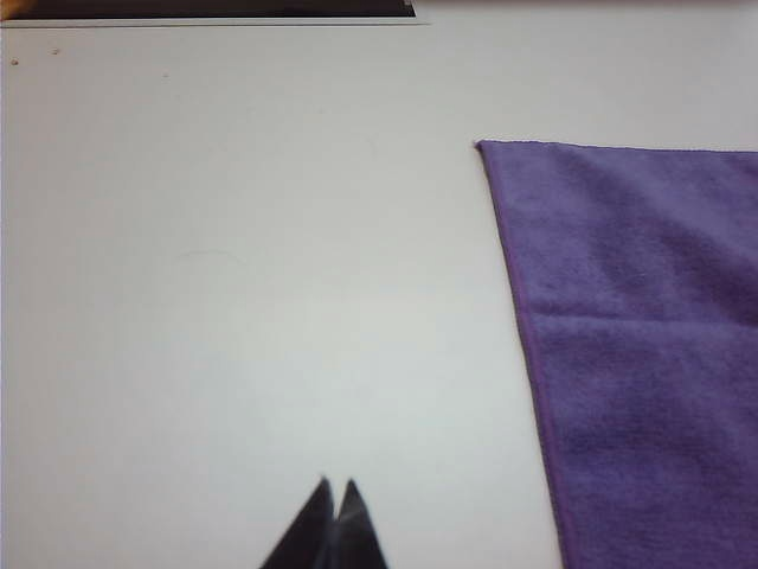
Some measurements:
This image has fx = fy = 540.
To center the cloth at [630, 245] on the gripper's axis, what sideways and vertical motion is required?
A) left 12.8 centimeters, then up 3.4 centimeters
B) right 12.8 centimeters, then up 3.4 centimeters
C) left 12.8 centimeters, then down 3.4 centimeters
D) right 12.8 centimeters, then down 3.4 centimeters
D

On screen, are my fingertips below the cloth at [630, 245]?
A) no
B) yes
B

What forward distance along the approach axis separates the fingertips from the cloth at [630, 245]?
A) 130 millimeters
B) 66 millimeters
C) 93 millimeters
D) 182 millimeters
D

